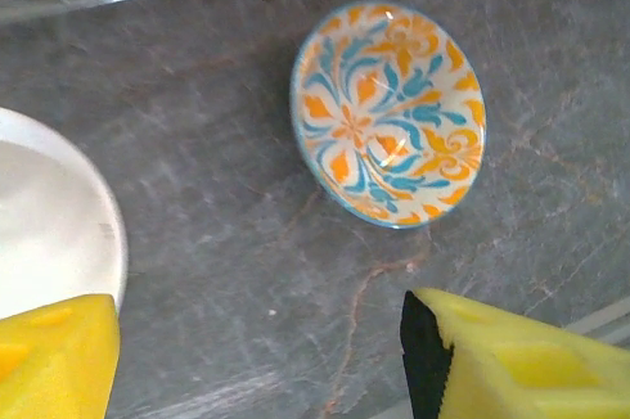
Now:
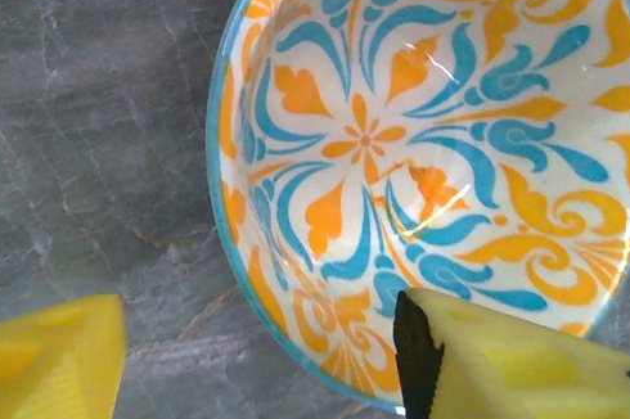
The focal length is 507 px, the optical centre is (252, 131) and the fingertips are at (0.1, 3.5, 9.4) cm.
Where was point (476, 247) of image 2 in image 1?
[416, 169]
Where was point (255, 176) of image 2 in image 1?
[303, 149]
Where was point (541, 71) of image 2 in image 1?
[428, 78]
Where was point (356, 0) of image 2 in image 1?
[335, 60]
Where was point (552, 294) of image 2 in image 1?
[451, 178]
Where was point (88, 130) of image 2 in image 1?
[219, 140]
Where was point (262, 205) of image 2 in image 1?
[309, 162]
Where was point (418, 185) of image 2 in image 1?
[382, 146]
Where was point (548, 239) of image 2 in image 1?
[447, 156]
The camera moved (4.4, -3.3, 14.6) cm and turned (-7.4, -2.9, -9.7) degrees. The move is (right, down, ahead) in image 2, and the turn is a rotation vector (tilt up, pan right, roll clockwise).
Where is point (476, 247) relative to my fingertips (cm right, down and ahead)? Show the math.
In image 1: (416, 169)
Lens distortion: small
Corrected for the turn = (416, 169) rotated by (7.4, 2.9, 9.7) degrees = (441, 133)
Disparity in y = 133 - 247 = -114 px
Pixels from centre = 133 - 131 = 2 px
Depth = (focal length · move down - pixels from centre · move ahead) / disparity = (507 · (-3.3) - 2 · 14.6) / (-114) = (-1673.1 - 29.2) / (-114) = -1702.3 / (-114) = 14.9 cm
Right of the camera = (x - centre x) · depth / focal length = (476 - 252) · 14.9 / 507 = 6.6 cm
Down from the camera = (y - centre y) · depth / focal length = (247 - 131) · 14.9 / 507 = 3.4 cm
Offset = (right, down, depth) - fingertips = (6.6, 3.4, 14.9) - (0.1, 3.5, 9.4) = (6.5, -0.1, 5.5) cm
Is that point where the fingertips would close? no
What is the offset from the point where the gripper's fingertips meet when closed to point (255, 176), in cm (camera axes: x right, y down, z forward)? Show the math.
In image 1: (303, 149)
Lens distortion: small
Corrected for the turn = (303, 149) rotated by (7.4, 2.9, 9.7) degrees = (331, 94)
Disparity in y = 94 - 176 = -82 px
Pixels from centre = 94 - 131 = -37 px
Depth = (focal length · move down - pixels from centre · move ahead) / disparity = (507 · (-3.3) - (-37) · 14.6) / (-82) = (-1673.1 - (-540.2)) / (-82) = -1132.9 / (-82) = 13.8 cm
Right of the camera = (x - centre x) · depth / focal length = (255 - 252) · 13.8 / 507 = 0.1 cm
Down from the camera = (y - centre y) · depth / focal length = (176 - 131) · 13.8 / 507 = 1.2 cm
Offset = (right, down, depth) - fingertips = (0.1, 1.2, 13.8) - (0.1, 3.5, 9.4) = (0.0, -2.3, 4.4) cm
Is that point where the fingertips would close? no
